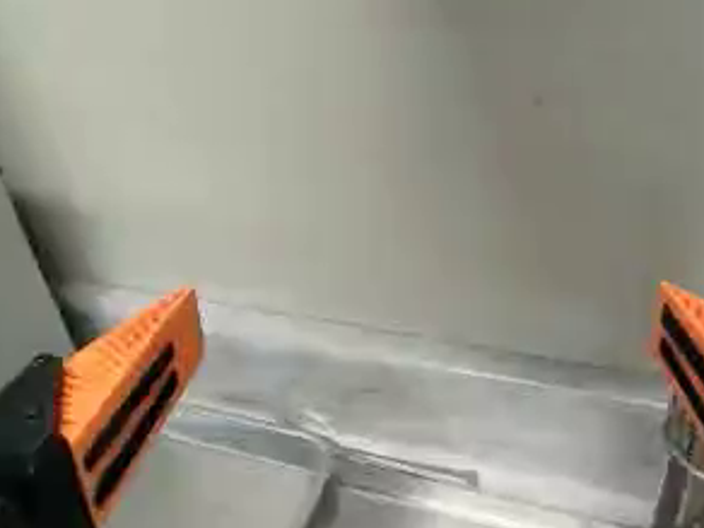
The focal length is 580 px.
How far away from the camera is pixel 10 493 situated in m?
0.122

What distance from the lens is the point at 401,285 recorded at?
457 millimetres

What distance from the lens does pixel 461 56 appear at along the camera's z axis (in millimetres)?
331

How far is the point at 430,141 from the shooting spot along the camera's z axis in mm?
373

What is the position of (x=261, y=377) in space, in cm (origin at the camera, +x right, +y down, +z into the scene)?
(-7.6, 9.4, 53.6)

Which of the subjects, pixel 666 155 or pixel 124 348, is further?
pixel 666 155

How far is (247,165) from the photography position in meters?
0.444

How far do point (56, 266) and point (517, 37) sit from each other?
497 mm

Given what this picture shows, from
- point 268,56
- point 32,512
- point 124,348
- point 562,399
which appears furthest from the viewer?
point 562,399

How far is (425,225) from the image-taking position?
16.36 inches

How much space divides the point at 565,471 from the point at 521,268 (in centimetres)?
16.9

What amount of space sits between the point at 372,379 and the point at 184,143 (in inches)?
9.41

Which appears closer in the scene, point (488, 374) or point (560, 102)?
point (560, 102)

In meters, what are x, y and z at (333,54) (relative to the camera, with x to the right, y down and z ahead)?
(-0.012, -0.136, 0.362)

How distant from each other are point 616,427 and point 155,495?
14.40 inches

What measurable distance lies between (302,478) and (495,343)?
185 mm

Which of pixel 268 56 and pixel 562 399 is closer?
pixel 268 56

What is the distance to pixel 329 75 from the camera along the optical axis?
0.373 meters

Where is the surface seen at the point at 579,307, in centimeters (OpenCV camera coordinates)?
(16.2, 3.1, 40.6)

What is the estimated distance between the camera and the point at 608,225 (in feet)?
1.181

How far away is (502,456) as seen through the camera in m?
0.476

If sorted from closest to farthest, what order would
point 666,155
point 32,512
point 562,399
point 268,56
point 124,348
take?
point 32,512 < point 124,348 < point 666,155 < point 268,56 < point 562,399

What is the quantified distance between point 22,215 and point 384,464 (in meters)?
0.401
